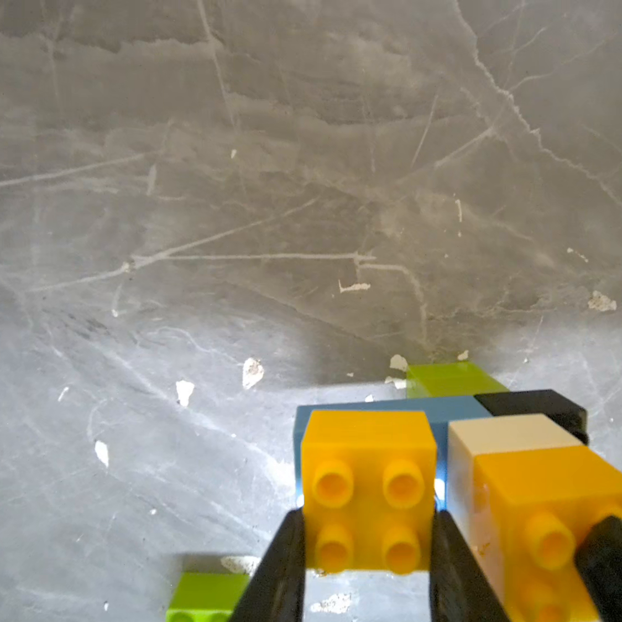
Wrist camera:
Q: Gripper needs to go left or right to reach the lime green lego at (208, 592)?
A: Left
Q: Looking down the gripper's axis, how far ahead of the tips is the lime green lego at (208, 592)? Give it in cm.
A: 3 centimeters
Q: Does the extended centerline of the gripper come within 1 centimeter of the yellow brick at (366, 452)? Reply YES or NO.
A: NO
